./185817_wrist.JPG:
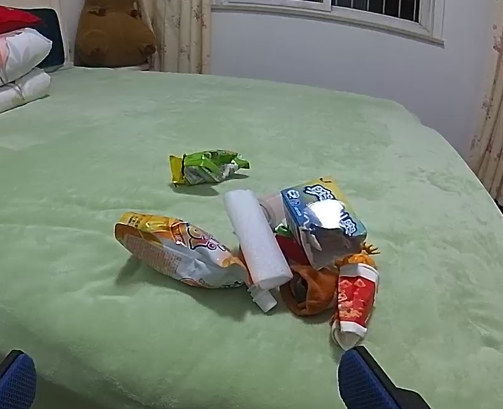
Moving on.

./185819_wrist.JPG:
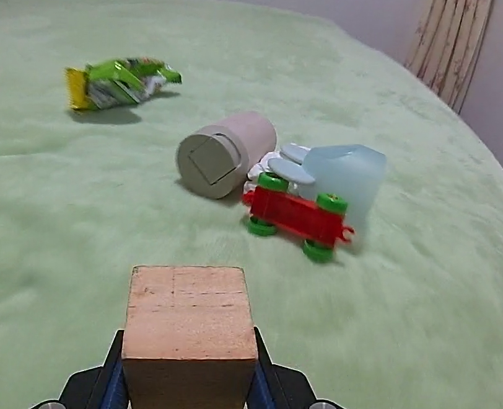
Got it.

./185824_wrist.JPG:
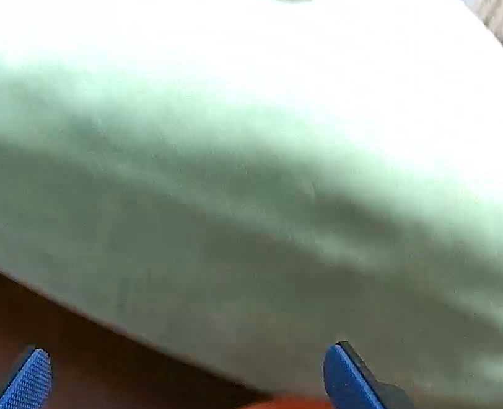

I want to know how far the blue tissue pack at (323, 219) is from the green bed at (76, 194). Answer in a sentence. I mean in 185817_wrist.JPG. They're about 374 millimetres apart.
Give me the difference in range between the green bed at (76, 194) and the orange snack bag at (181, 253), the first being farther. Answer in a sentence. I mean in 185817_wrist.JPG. The green bed at (76, 194) is farther by 182 millimetres.
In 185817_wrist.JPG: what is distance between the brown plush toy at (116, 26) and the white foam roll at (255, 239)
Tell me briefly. Straight line: 2342 millimetres.
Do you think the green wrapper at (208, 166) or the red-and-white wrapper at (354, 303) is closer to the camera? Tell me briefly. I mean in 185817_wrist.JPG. Going with the red-and-white wrapper.
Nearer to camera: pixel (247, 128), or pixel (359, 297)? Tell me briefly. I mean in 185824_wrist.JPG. pixel (247, 128)
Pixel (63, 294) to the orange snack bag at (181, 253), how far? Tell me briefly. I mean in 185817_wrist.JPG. Roughly 123 millimetres in a straight line.
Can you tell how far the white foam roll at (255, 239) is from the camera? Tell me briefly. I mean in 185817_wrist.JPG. About 351 millimetres from the camera.
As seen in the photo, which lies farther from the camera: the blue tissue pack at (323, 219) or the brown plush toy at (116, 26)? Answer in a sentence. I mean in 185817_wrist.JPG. It would be the brown plush toy.
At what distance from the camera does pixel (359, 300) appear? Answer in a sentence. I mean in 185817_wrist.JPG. Pixel (359, 300) sits about 295 millimetres away.
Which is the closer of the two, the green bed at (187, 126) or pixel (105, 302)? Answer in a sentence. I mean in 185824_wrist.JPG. Pretty sure it's the green bed at (187, 126).
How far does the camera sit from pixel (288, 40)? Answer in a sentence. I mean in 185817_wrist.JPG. I'd say 2324 millimetres.
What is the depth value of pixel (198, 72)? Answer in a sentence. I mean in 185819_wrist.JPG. Its depth is about 511 millimetres.
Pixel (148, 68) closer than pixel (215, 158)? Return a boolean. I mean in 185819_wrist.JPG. False
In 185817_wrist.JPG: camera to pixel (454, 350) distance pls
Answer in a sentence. The camera is 300 millimetres from pixel (454, 350).
